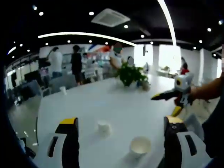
Operator: The white paper cup near column 140, row 146 or the potted plant near column 131, row 73: which one is farther away from the camera?
Robot: The potted plant.
Operator: Point column 174, row 43 or point column 150, row 94: which one is farther away from the camera?
Robot: Point column 174, row 43.
Operator: Point column 77, row 93 or point column 89, row 34: which one is farther away from the camera?
Robot: Point column 89, row 34.
